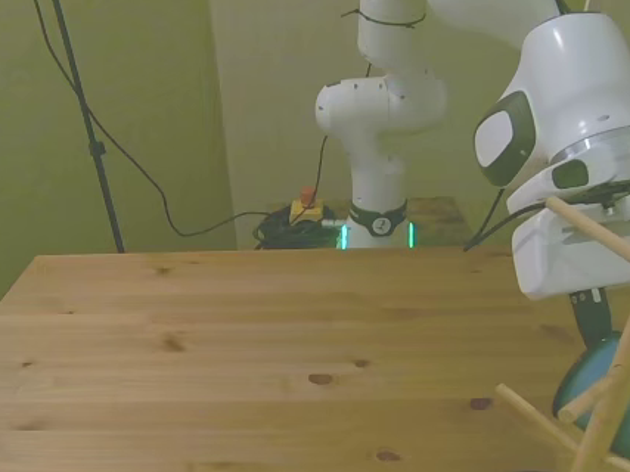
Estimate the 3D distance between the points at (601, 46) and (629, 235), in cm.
16.4
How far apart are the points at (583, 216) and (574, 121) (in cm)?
8.5
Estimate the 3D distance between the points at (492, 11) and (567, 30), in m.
0.174
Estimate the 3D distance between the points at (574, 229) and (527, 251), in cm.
4.5
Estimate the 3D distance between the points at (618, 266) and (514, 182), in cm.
15.4
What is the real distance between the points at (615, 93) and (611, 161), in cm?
6.3
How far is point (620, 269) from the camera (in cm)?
48.0
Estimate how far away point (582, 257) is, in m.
0.479
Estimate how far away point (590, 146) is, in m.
0.489
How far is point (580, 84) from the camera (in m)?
0.497
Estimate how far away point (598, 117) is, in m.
0.491
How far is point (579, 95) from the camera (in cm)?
49.9
